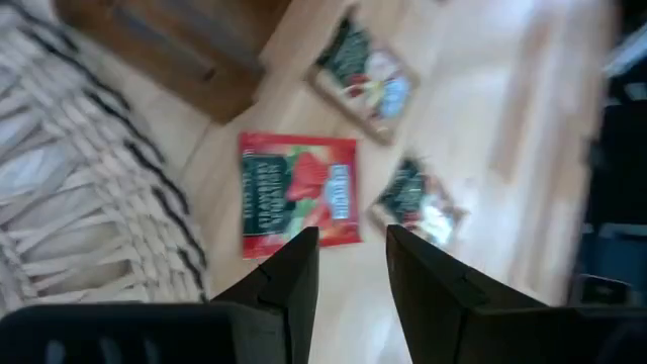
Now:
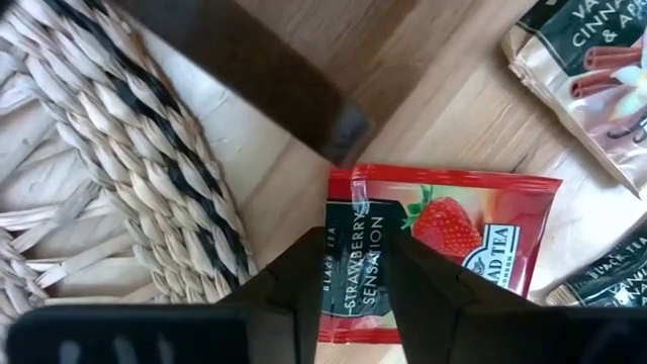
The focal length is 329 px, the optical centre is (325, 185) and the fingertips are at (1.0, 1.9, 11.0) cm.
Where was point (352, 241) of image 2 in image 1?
[259, 180]
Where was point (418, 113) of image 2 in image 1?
[275, 109]
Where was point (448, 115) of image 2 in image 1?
[293, 110]
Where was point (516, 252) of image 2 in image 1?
[347, 179]
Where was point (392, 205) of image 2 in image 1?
[278, 158]
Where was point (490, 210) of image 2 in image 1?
[330, 157]
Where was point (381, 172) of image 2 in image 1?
[267, 137]
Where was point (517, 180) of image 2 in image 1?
[337, 141]
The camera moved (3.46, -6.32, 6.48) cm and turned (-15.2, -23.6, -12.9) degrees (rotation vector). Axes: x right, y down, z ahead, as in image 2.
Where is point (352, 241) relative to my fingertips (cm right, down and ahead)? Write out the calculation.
Match in image 1: (259, 180)
Lens distortion: small
With the camera's turn undone = (259, 180) rotated by (15.2, 23.6, 12.9) degrees = (410, 90)
Parallax in y = 90 − 241 = -151 px
Pixels from centre = 90 − 185 = -95 px
Depth = (focal length × move down − pixels from centre × move ahead) / parallax = (329 × (-6.32) − (-95) × 6.48) / (-151) = (-2079.28 − (-615.6)) / (-151) = -1463.68 / (-151) = 9.7 cm
Right of the camera = (x − centre x) × depth / focal length = (352 − 325) × 9.7 / 329 = 0.8 cm
Down from the camera = (y − centre y) × depth / focal length = (241 − 185) × 9.7 / 329 = 1.7 cm
From the fingertips = (right, down, depth) − fingertips = (0.8, 1.7, 9.7) − (1.0, 1.9, 11.0) = (-0.2, -0.2, -1.3) cm
Between the fingers? yes
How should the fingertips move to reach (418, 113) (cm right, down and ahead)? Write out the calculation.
Match in image 1: (275, 109)
Lens distortion: small
With the camera's turn undone = (275, 109) rotated by (15.2, 23.6, 12.9) degrees = (447, 9)
Parallax in y = 9 − 113 = -104 px
Pixels from centre = 9 − 185 = -176 px
Depth = (focal length × move down − pixels from centre × move ahead) / parallax = (329 × (-6.32) − (-176) × 6.48) / (-104) = (-2079.28 − (-1140.48)) / (-104) = -938.8 / (-104) = 9.0 cm
Right of the camera = (x − centre x) × depth / focal length = (418 − 325) × 9.0 / 329 = 2.5 cm
Down from the camera = (y − centre y) × depth / focal length = (113 − 185) × 9.0 / 329 = -2.0 cm
From the fingertips = (right, down, depth) − fingertips = (2.5, -2.0, 9.0) − (1.0, 1.9, 11.0) = (1.5, -3.9, -2.0) cm
Between the fingers? no
